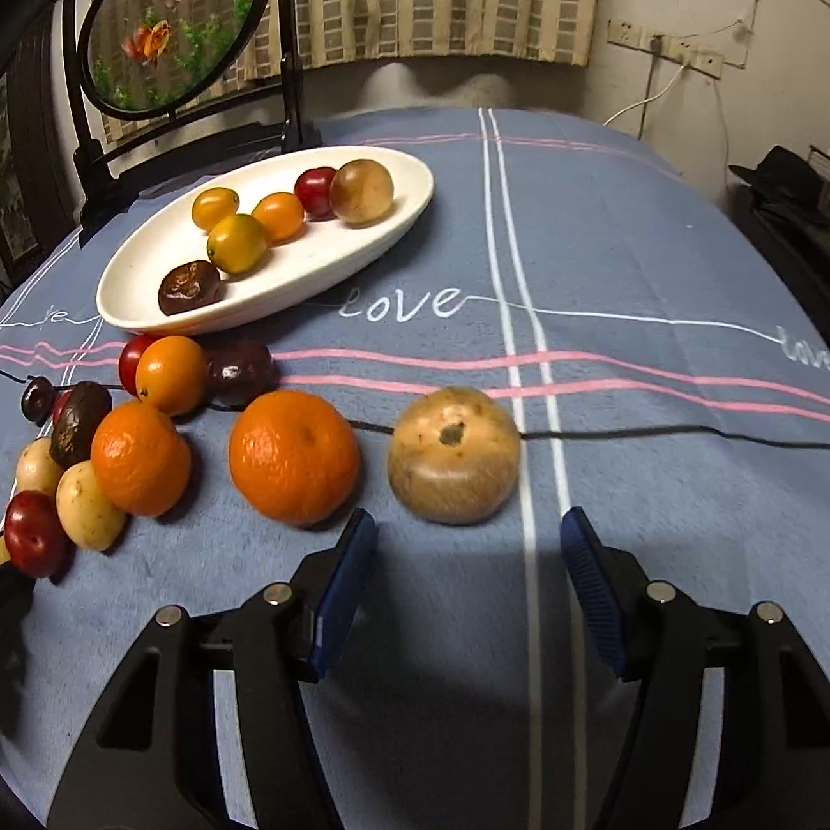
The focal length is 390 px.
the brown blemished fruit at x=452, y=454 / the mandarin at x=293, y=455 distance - 0.047m
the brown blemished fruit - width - 0.041m
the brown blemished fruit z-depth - 0.115m
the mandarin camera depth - 0.104m
